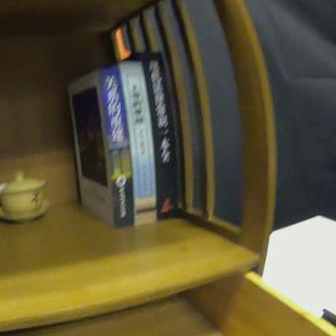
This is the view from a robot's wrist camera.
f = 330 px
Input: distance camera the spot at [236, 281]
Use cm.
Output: Approximately 37.9 centimeters
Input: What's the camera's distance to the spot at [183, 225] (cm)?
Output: Approximately 48.2 centimeters
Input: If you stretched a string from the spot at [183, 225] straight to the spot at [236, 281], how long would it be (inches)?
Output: Approximately 5.3 inches
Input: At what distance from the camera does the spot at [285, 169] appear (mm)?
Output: Approximately 1307 millimeters
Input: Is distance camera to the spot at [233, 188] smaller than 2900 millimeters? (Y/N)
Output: Y
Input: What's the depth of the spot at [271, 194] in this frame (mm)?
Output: Approximately 361 millimeters
